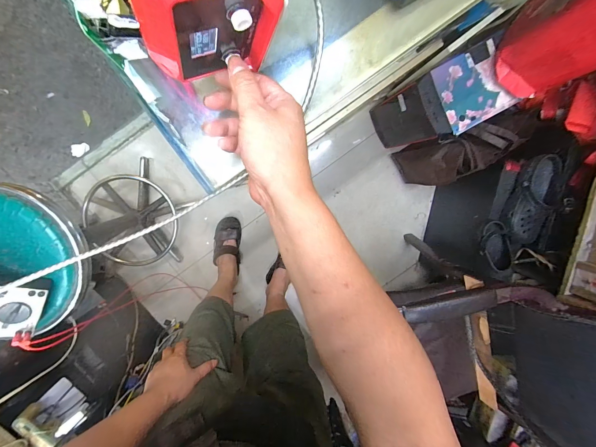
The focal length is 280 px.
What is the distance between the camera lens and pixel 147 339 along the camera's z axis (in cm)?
127.6

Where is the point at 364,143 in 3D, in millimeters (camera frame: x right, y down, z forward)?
(300, -357, 1258)

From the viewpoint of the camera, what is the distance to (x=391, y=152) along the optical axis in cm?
128.4

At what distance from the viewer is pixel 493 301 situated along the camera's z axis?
2.063 feet

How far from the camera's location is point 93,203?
1.189 m

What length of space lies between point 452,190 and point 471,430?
0.922 metres

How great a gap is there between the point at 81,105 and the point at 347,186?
4.061ft

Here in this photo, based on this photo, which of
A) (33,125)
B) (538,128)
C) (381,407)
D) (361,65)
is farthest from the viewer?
(33,125)

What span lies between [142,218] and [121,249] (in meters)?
0.234

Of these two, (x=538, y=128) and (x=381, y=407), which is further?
(x=538, y=128)

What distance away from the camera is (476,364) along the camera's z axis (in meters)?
0.910

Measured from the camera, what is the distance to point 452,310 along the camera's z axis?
61.5 cm

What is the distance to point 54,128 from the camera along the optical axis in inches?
48.97

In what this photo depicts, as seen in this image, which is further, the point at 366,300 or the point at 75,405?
the point at 75,405

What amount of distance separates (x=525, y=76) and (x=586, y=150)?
31.6 centimetres

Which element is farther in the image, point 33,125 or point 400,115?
point 33,125

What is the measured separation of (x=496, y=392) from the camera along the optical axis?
86.2cm

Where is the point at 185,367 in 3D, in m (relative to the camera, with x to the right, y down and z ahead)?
(-0.230, 0.295, 0.574)

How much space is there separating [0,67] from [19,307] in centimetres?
130.2

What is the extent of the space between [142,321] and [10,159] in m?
0.918

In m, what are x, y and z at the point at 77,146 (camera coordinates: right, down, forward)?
(-0.969, -0.340, 1.231)

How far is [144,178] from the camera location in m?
1.123

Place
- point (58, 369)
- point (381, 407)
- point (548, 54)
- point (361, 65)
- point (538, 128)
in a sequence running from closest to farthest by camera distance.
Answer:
point (381, 407) → point (361, 65) → point (548, 54) → point (58, 369) → point (538, 128)
